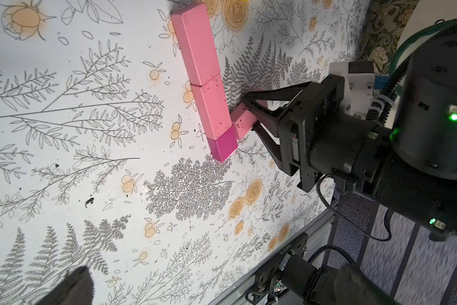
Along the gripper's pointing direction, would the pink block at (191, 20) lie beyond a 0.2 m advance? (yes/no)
No
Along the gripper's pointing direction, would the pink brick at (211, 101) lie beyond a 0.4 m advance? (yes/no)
No
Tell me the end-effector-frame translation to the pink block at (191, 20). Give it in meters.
0.016 m to the left / 0.073 m up / 0.158 m forward
